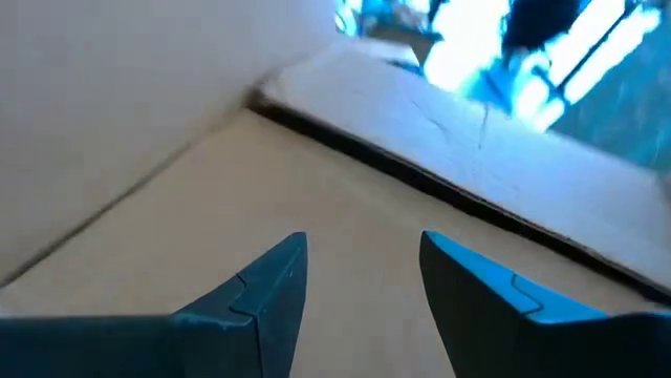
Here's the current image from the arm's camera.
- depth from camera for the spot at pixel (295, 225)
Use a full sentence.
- The distance from the camera to the spot at pixel (295, 225) is 35.0 cm.
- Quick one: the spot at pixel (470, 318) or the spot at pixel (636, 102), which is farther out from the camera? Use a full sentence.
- From the camera's viewpoint, the farther of the spot at pixel (636, 102) and the spot at pixel (470, 318) is the spot at pixel (636, 102).
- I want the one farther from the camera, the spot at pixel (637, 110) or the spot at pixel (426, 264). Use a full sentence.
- When the spot at pixel (637, 110) and the spot at pixel (426, 264) are compared by camera distance, the farther is the spot at pixel (637, 110).
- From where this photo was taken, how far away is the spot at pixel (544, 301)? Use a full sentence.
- The depth at the spot at pixel (544, 301) is 6.2 cm.
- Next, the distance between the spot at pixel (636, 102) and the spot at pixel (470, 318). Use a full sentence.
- The straight-line distance between the spot at pixel (636, 102) and the spot at pixel (470, 318) is 177.9 cm.
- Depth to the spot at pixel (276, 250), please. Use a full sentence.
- The z-distance from the camera to the spot at pixel (276, 250) is 8.8 cm.
